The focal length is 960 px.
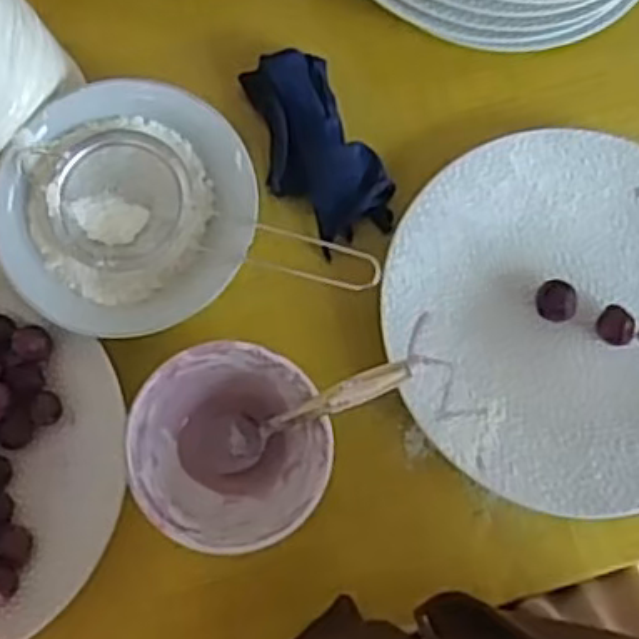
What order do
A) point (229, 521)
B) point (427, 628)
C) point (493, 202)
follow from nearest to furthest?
point (427, 628) < point (229, 521) < point (493, 202)

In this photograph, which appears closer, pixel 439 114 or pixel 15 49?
pixel 15 49

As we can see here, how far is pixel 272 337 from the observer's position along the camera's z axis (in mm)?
526

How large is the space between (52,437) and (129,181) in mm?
145

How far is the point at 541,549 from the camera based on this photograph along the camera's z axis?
53.4cm

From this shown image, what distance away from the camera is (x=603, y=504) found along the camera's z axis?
51.4 centimetres

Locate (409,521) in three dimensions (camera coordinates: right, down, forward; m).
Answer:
(0.046, 0.104, 0.524)

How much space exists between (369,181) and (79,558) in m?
0.249

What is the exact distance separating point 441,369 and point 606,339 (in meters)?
0.090

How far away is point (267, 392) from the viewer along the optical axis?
50.1 centimetres

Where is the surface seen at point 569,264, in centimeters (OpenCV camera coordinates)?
(13.9, -3.2, 54.6)

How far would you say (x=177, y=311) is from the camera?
1.685ft

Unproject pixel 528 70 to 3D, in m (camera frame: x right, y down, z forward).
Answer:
(0.126, -0.150, 0.573)

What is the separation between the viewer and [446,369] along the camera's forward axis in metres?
0.526

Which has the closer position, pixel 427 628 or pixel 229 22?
pixel 427 628

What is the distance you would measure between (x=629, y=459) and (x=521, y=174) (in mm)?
161

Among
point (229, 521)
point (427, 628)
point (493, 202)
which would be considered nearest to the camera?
point (427, 628)

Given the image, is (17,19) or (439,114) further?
(439,114)

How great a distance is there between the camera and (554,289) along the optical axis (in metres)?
0.527

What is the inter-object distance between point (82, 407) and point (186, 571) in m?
0.099

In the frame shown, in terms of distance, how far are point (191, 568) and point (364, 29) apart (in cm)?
32.6

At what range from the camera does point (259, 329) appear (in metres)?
0.528

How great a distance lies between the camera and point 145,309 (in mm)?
514
